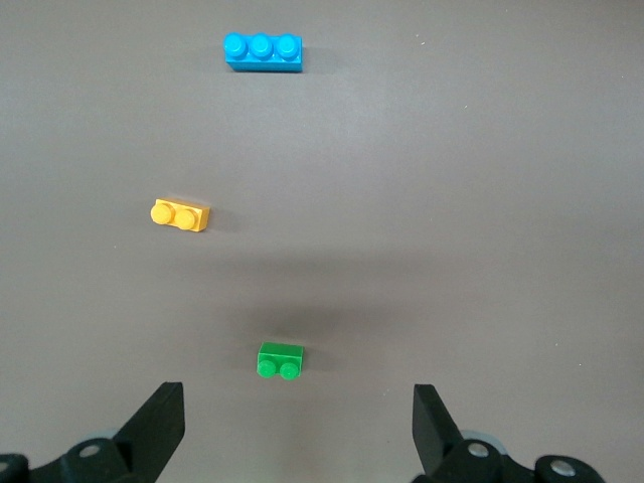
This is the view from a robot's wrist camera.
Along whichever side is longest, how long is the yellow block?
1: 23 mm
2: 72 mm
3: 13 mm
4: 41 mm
2

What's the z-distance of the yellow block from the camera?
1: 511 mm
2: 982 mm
1

